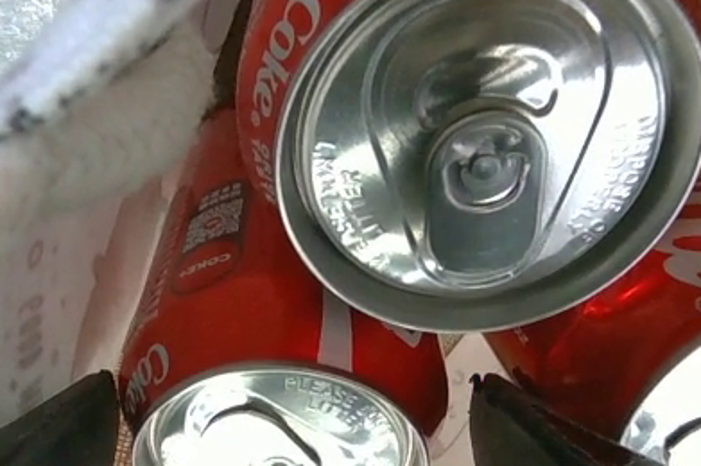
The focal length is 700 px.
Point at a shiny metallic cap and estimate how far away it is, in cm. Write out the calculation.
Location: (493, 133)
Edges: (290, 234), (695, 32)
Apparent size = √((695 − 290)² + (234 − 32)²) = 453 px
Physical size ≈ 5.4 cm
Distance from the camera = focal length × physical size ÷ apparent size = 700 × 5.4 ÷ 453 = 8.3 cm
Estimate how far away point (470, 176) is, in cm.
8.9
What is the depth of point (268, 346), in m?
0.11
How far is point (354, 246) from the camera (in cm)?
9.7
